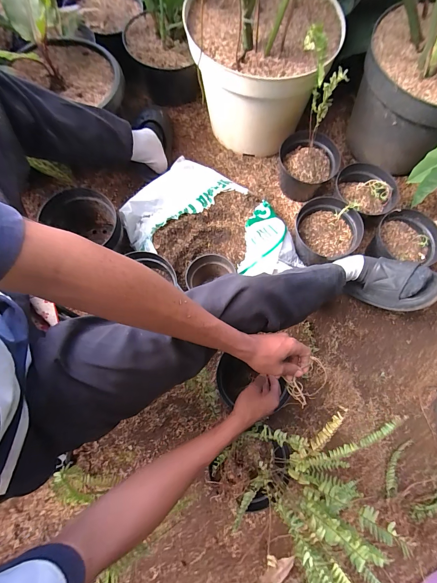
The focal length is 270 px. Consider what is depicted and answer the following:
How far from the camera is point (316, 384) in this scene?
0.695m

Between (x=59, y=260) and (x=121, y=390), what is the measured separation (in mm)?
203

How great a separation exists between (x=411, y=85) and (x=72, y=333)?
2.935 feet

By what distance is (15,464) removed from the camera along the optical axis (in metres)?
0.341

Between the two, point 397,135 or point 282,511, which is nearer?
point 282,511

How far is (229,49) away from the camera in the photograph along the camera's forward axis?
697 millimetres

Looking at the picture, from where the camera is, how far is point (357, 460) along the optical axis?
2.079 feet

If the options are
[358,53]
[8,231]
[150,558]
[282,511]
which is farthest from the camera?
[358,53]

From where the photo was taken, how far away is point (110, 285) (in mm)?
270

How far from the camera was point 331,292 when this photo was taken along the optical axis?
0.578m

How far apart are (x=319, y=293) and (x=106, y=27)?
1.069 m

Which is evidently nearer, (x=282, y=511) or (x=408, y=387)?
(x=282, y=511)

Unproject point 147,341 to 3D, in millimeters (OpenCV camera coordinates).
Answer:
(-99, 74, 395)

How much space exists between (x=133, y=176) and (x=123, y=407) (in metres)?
0.745

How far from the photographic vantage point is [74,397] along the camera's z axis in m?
0.359

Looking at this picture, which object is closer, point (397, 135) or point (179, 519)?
point (179, 519)

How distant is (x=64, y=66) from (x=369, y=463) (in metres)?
1.297

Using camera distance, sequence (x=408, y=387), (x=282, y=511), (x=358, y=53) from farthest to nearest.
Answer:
(x=358, y=53)
(x=408, y=387)
(x=282, y=511)

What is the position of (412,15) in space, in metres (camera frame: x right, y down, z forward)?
(0.539, -0.756, 0.765)

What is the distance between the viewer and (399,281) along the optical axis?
0.618 m

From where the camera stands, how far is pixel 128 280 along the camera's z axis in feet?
0.907

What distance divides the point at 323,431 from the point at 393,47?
904 millimetres

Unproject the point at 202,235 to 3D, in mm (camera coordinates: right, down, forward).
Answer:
(-40, -153, 793)
